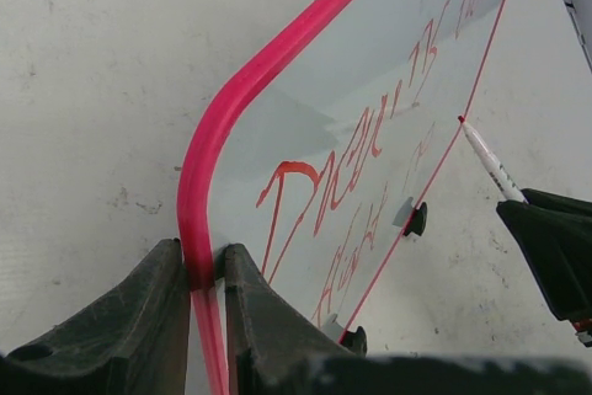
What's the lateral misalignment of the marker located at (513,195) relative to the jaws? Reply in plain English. I'd say 19.9 cm right.
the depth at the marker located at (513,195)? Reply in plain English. 35.5 cm.
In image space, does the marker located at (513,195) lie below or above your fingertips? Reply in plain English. In the picture, the marker located at (513,195) is above the fingertips.
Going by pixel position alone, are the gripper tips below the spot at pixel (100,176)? Yes.
